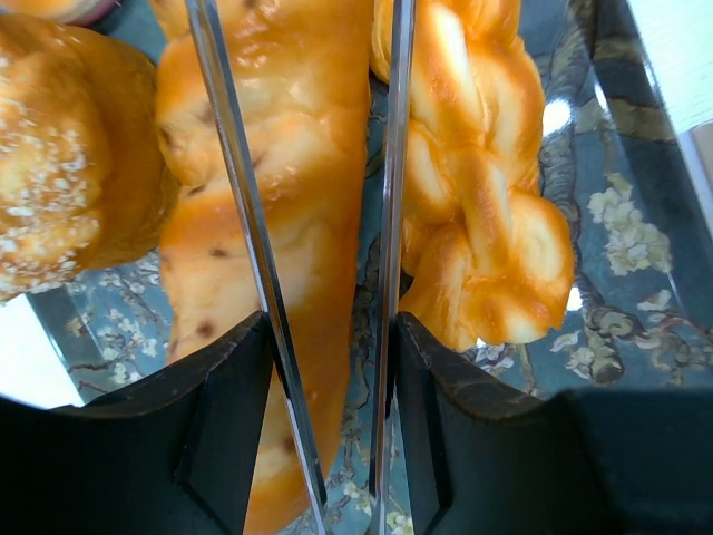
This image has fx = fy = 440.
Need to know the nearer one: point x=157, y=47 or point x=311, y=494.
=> point x=311, y=494
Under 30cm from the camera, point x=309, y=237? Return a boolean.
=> true
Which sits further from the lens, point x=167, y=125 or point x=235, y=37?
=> point x=167, y=125
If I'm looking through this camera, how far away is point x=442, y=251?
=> 17.1cm
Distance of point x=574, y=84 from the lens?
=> 17.3cm
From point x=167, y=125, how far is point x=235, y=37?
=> 4.6cm
